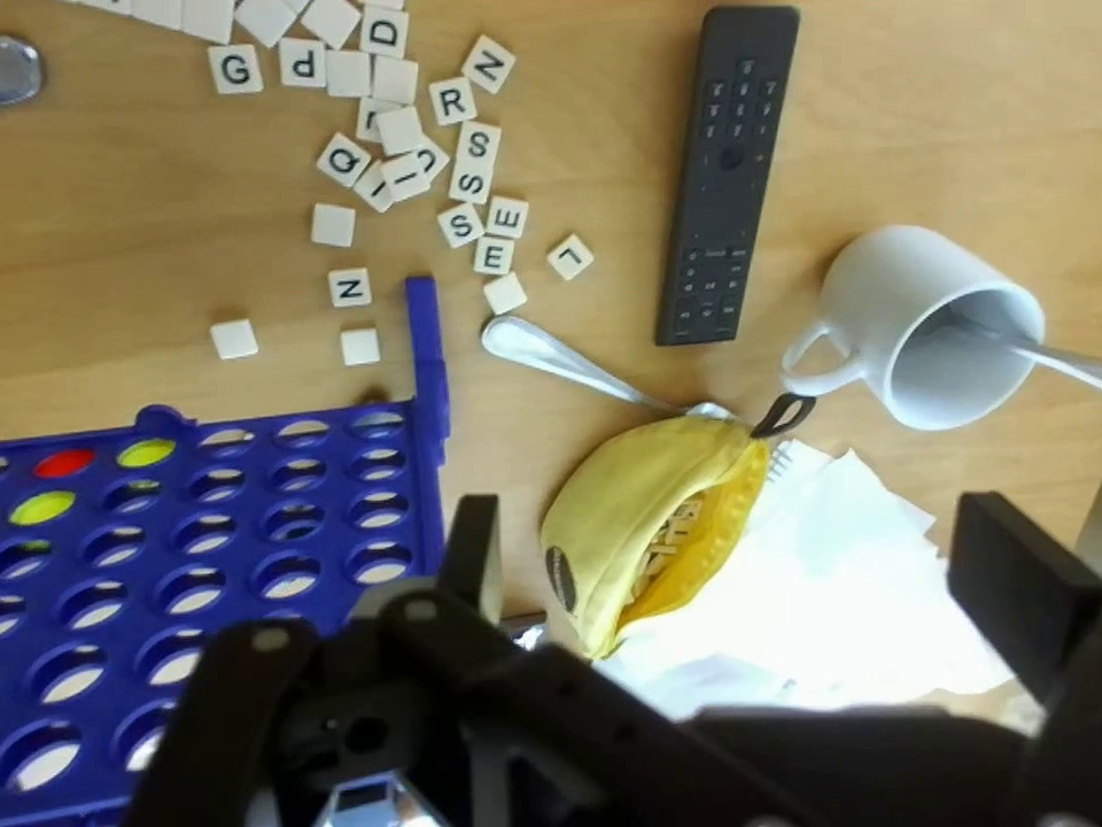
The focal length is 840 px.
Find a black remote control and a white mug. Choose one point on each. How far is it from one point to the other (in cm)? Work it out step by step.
Black remote control: at (730, 177), depth: about 42.1 cm
White mug: at (876, 292), depth: about 43.0 cm
Difference across the image: about 9.5 cm
Depth difference = 43.0 - 42.1 = 0.9 cm
Straight-line distance = sqrt(difference across the image^2 + depth difference^2) = sqrt(9.5^2 + 0.9^2) = 9.5 cm
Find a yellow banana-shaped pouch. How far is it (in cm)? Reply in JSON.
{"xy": [623, 482], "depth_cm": 51.5}
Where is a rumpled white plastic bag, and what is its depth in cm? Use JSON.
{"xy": [841, 599], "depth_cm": 66.9}
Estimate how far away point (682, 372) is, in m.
0.516
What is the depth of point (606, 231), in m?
0.450
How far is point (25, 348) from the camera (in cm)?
42.8
